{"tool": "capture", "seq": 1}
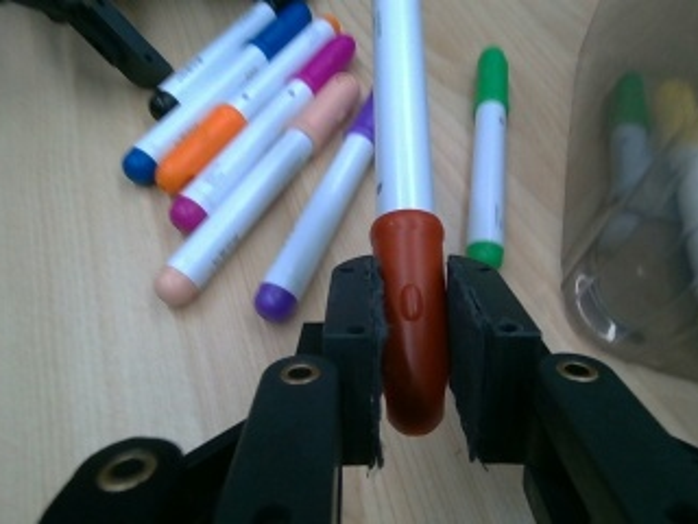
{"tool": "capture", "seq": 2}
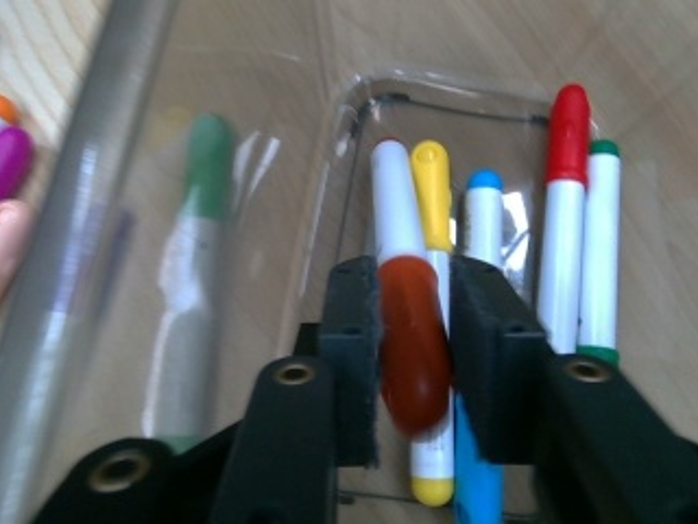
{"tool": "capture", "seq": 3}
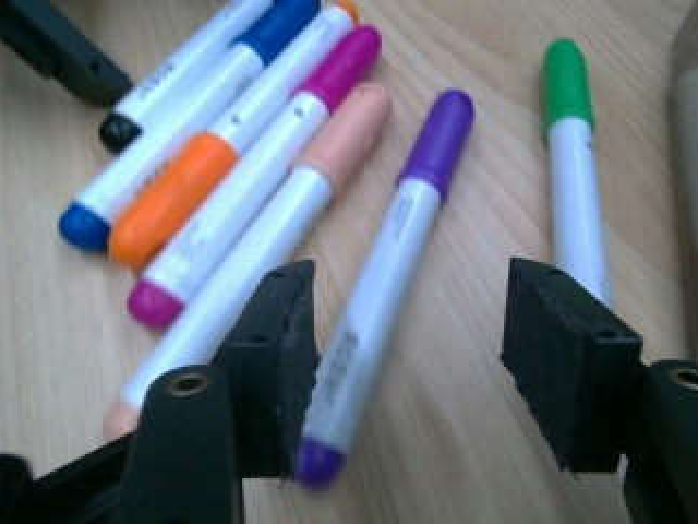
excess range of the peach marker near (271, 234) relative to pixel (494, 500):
2 centimetres
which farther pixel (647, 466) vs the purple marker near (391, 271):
the purple marker near (391, 271)
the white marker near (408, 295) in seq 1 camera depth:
10 centimetres
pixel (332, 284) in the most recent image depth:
14 centimetres
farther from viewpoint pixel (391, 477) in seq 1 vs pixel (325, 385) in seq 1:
pixel (391, 477) in seq 1
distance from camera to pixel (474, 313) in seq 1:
8 centimetres
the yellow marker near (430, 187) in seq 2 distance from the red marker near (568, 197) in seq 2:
6 centimetres
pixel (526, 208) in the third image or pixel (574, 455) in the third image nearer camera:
pixel (574, 455) in the third image
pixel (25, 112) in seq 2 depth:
21 centimetres
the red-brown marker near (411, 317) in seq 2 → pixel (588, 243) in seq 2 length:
12 centimetres
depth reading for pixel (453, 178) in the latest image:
15 centimetres
